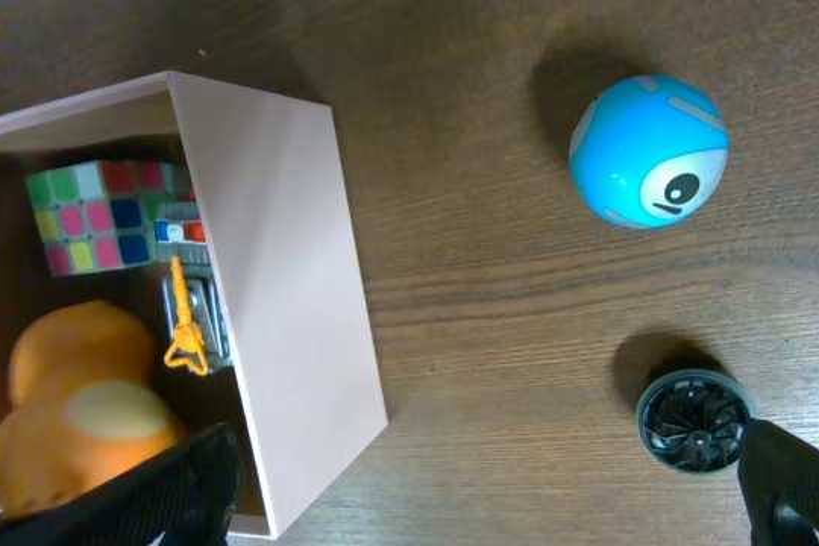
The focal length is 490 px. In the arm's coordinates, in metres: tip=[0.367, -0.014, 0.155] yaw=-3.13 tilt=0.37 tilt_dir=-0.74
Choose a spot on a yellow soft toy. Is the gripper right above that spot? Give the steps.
Yellow soft toy: at (91, 423)
Spot straight below the gripper: (566, 285)
Error right in the picture ≈ -0.200 m
Error up in the picture ≈ -0.057 m
Picture right, in the arm's axes = (cos(yaw), sin(yaw)) = (cos(-3.13), sin(-3.13)) = (-1.000, -0.012)
Picture up, in the arm's axes = (-sin(yaw), cos(yaw)) = (0.012, -1.000)
Move = error right * picture right + error up * picture up = -0.200 * (-1.000, -0.012) + (-0.057) * (0.012, -1.000) = (0.199, 0.059) m
Goal = tip + move = (0.367, -0.014) + (0.199, 0.059) = (0.566, 0.045) m
Length of the move = sqrt(0.199^2 + 0.059^2) = 0.208 m
Lined up (within 0.02 m)? 0.208 >= 0.02, so no
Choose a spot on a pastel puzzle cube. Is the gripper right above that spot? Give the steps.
Pastel puzzle cube: at (97, 199)
Spot straight below the gripper: (566, 285)
Error right in the picture ≈ -0.234 m
Error up in the picture ≈ 0.042 m
Picture right, in the arm's axes = (cos(yaw), sin(yaw)) = (cos(-3.13), sin(-3.13)) = (-1.000, -0.012)
Picture up, in the arm's axes = (-sin(yaw), cos(yaw)) = (0.012, -1.000)
Move = error right * picture right + error up * picture up = -0.234 * (-1.000, -0.012) + 0.042 * (0.012, -1.000) = (0.235, -0.039) m
Goal = tip + move = (0.367, -0.014) + (0.235, -0.039) = (0.602, -0.053) m
Length of the move = sqrt(0.235^2 + (-0.039)^2) = 0.238 m
Lined up (within 0.02 m)? 0.238 >= 0.02, so no
